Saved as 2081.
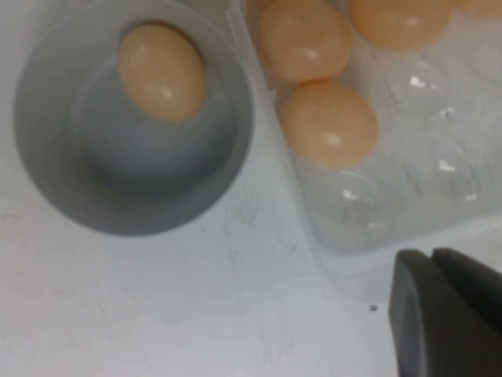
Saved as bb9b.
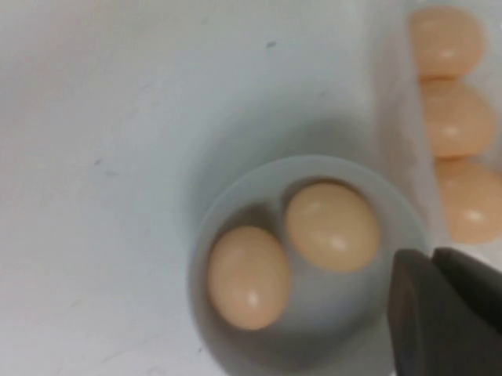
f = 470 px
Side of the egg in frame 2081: left.
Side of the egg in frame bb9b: right.
